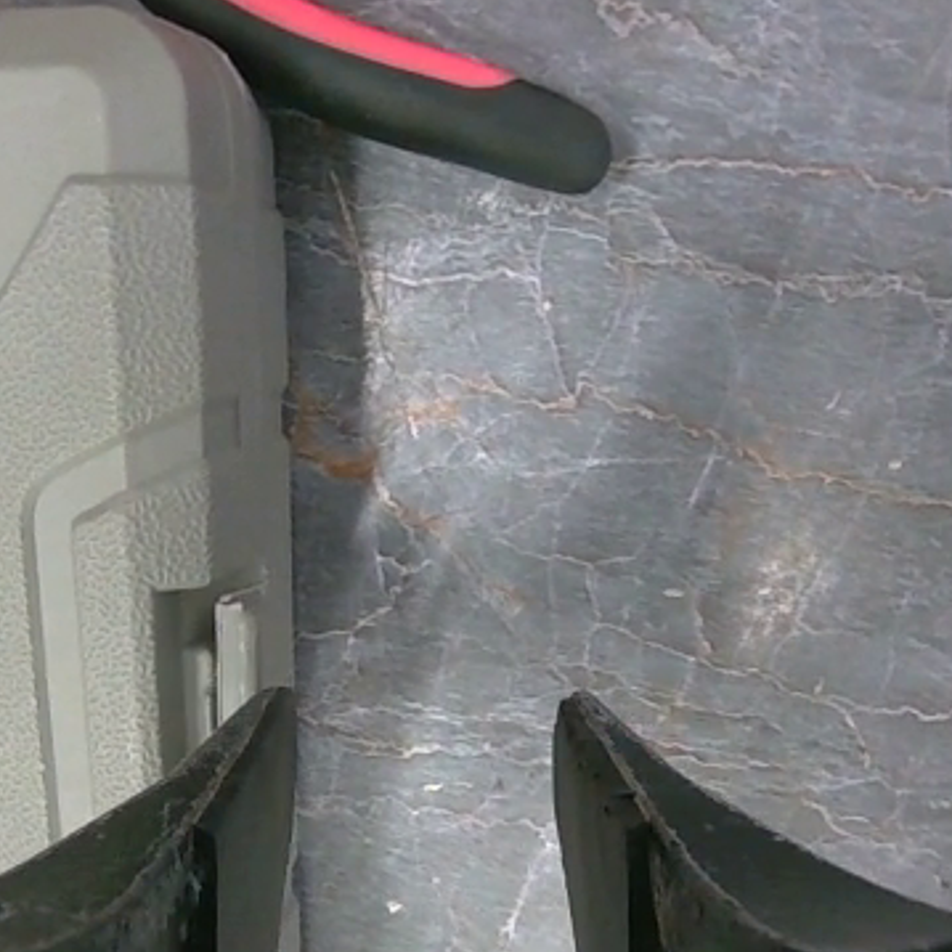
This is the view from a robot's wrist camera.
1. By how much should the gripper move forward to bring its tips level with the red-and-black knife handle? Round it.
Estimated 3 inches.
